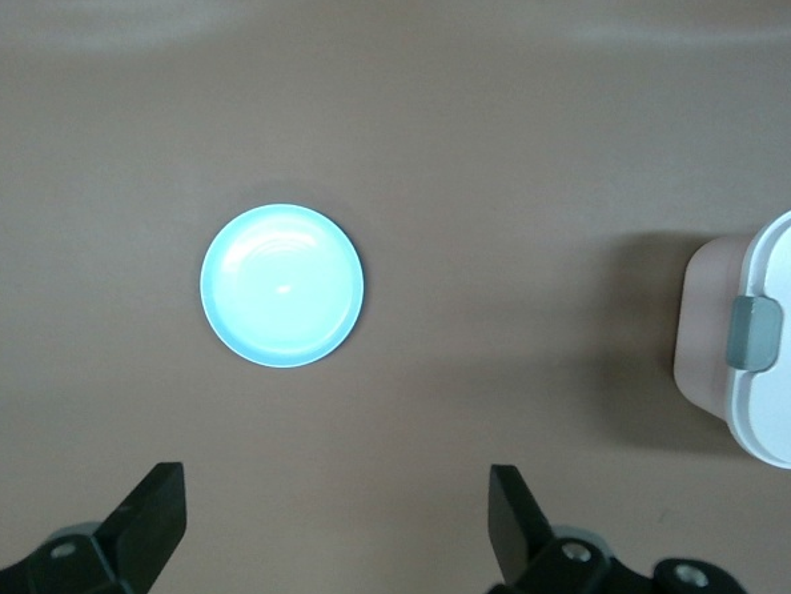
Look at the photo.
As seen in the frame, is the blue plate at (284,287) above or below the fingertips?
above

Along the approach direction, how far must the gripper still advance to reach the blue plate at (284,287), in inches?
approx. 17 in

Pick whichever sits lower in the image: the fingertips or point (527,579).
point (527,579)

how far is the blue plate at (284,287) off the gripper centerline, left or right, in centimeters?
left: 9 cm

